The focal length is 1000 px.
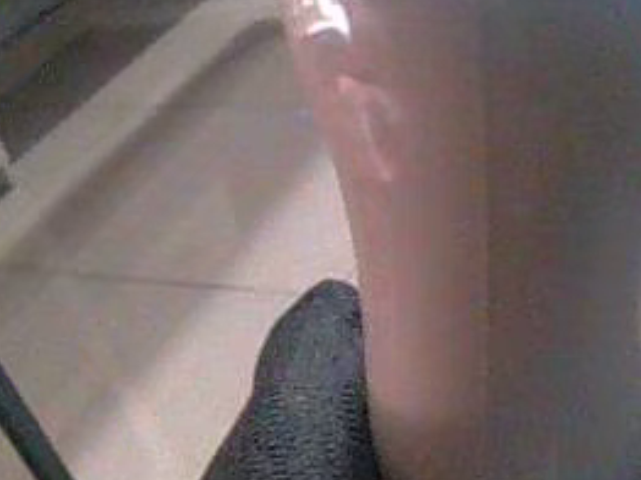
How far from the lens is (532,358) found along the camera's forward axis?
0.057 m

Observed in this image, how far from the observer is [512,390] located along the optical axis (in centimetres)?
5.9

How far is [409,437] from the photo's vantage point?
0.210ft

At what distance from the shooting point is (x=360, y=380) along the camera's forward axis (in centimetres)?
7.5

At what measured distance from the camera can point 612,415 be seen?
0.200 feet

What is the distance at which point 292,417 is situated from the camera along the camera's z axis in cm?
7.5
